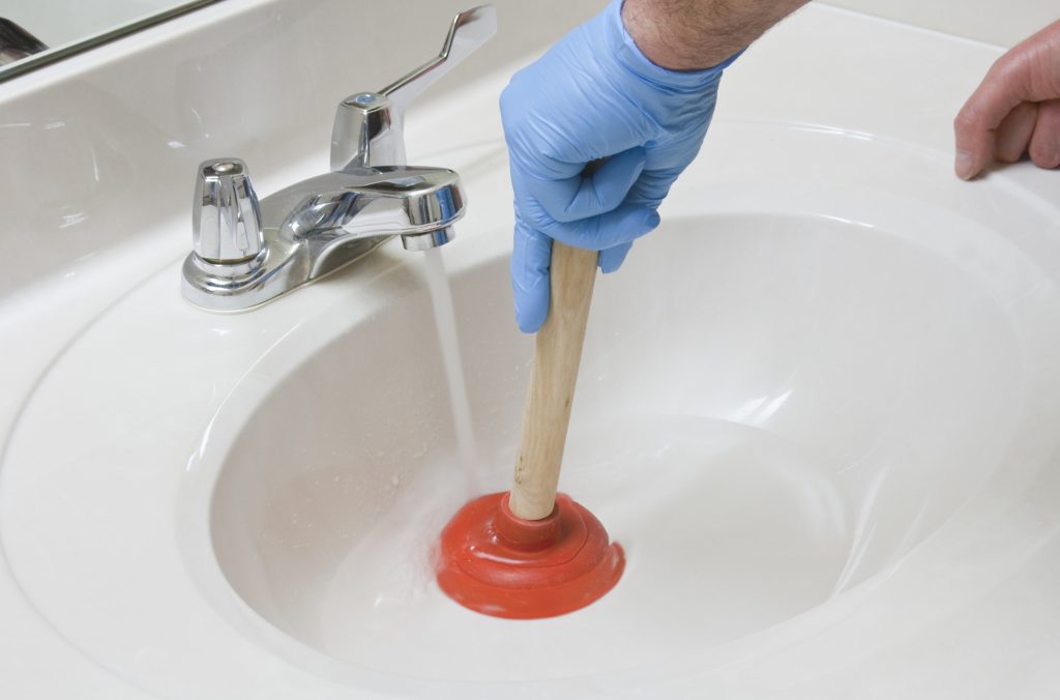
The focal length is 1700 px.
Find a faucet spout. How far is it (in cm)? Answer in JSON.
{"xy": [364, 212], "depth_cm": 95.7}
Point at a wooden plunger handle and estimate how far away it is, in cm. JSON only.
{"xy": [554, 383], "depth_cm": 94.1}
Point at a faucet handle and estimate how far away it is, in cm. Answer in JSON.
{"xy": [226, 213], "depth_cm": 93.8}
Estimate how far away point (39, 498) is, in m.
0.85
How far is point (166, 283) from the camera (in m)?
1.00
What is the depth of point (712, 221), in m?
1.10
